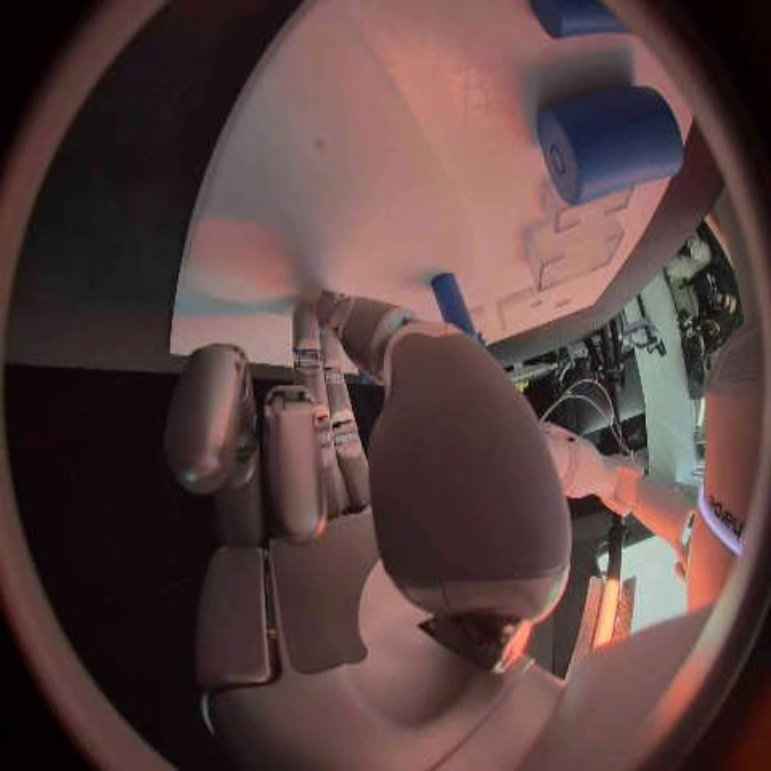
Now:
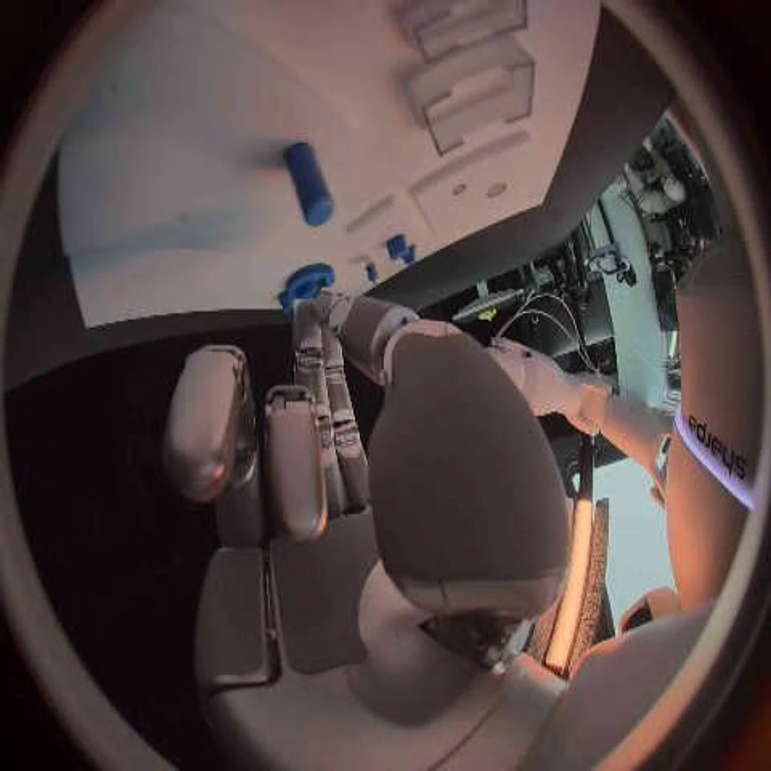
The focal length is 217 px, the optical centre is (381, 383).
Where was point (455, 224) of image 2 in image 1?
[521, 324]
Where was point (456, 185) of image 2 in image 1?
[535, 301]
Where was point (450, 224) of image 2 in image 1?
[518, 325]
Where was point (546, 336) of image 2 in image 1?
[580, 412]
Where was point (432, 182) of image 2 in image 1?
[518, 298]
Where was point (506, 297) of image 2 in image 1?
[540, 371]
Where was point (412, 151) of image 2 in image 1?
[513, 278]
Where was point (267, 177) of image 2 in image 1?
[400, 281]
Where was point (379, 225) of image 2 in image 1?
hidden
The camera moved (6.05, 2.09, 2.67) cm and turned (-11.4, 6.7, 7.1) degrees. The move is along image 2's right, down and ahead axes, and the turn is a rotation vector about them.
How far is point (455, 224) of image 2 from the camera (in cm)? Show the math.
Same point in image 1: (521, 324)
Lens distortion: too large to triangulate
Estimated depth: about 23.9 cm
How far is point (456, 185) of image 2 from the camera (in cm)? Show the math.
Same point in image 1: (535, 301)
Lens distortion: too large to triangulate
Estimated depth: about 16.5 cm
